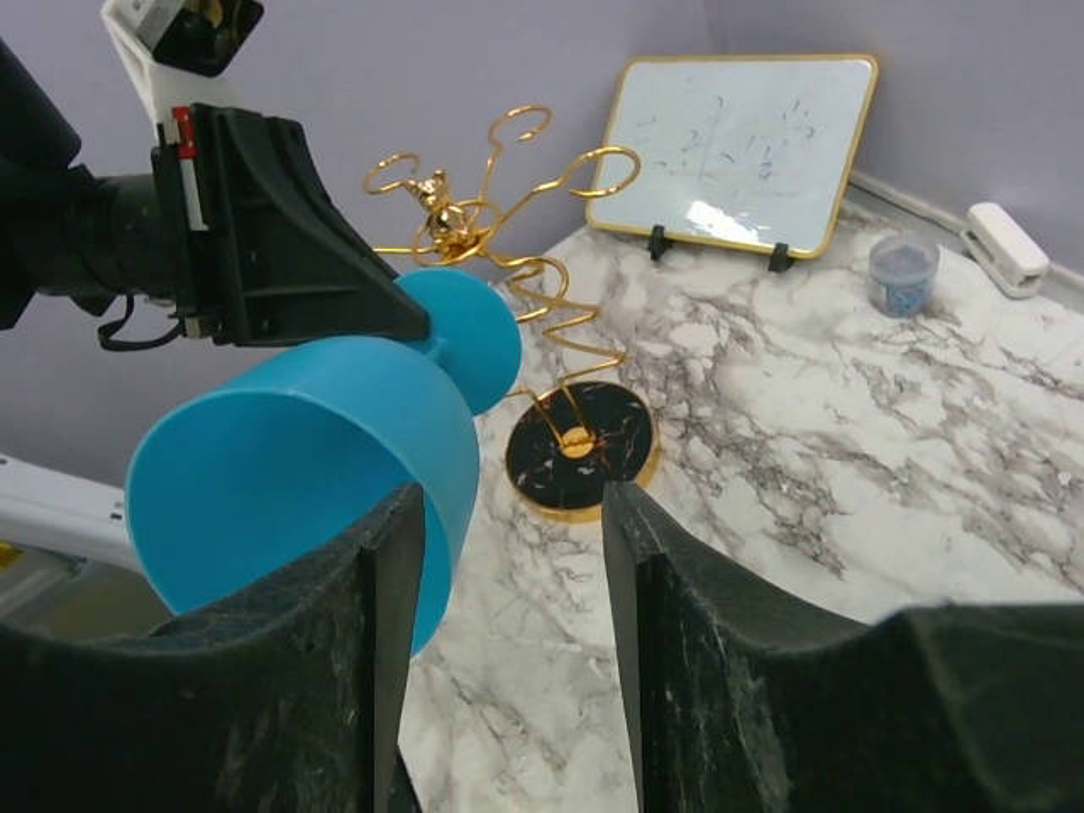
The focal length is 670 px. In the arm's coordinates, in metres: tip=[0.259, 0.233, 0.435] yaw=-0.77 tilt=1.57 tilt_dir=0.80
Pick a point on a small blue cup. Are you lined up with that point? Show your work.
Small blue cup: pixel (268, 464)
Where the gripper would land if it went straight down: (723, 800)
Offset right in the image ~ -0.086 m
Offset up in the image ~ 0.035 m
Image right, in the arm's axes = (cos(yaw), sin(yaw)) = (cos(-0.77), sin(-0.77)) = (0.718, -0.696)
Image up, in the arm's axes = (-sin(yaw), cos(yaw)) = (0.696, 0.718)
Move = offset right * image right + offset up * image up = -0.086 * (0.718, -0.696) + 0.035 * (0.696, 0.718) = (-0.037, 0.085) m
New position = tip + move = (0.259, 0.233) + (-0.037, 0.085) = (0.222, 0.318) m
Length of the move = sqrt((-0.037)**2 + 0.085**2) = 0.093 m
Lined up (within 0.02 m)? 0.093 >= 0.02, so no
